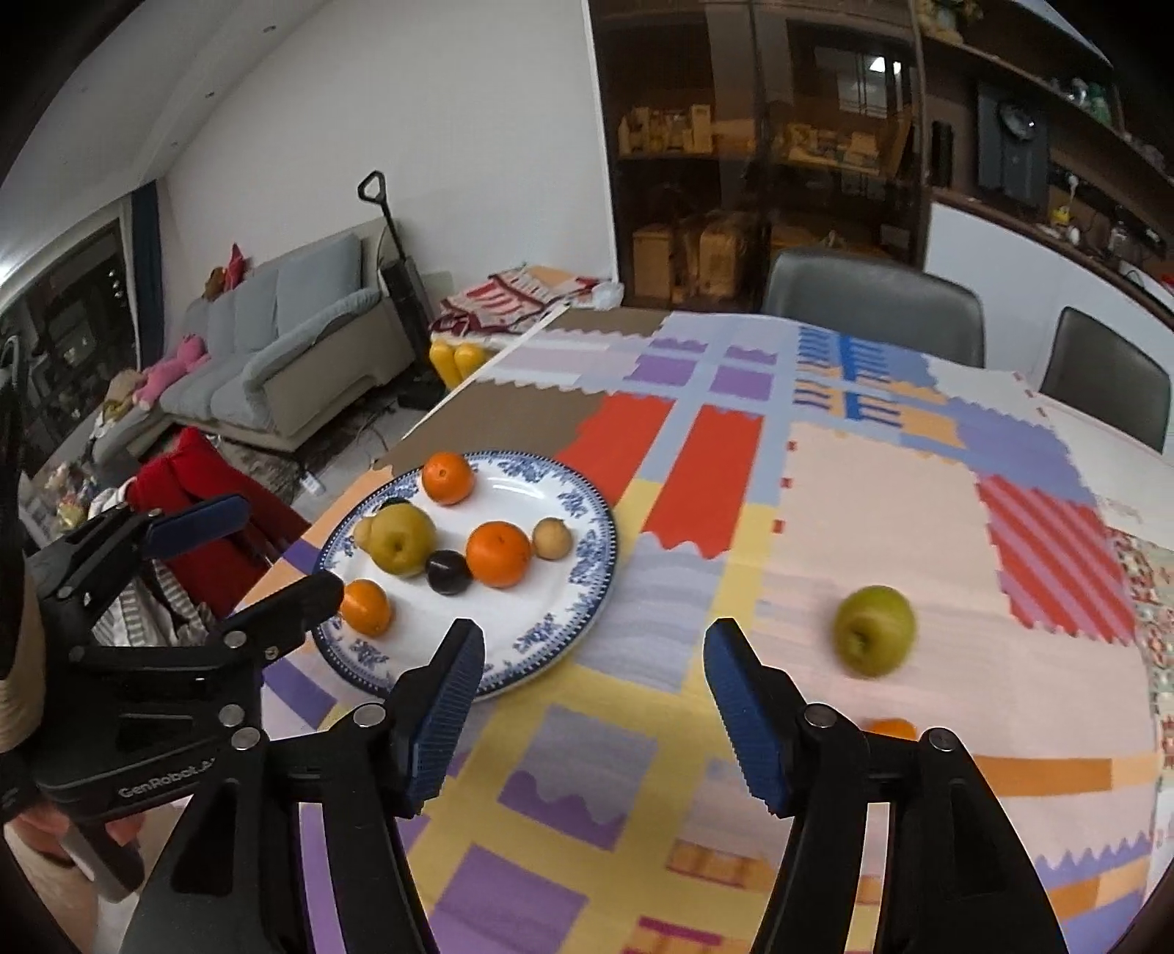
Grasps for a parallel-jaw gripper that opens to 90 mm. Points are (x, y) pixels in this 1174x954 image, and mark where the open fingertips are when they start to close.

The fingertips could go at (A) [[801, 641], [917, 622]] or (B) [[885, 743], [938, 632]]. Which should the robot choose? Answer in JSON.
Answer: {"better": "A", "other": "misses"}

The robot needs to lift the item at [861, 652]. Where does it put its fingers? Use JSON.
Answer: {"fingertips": [[819, 606], [911, 679]]}

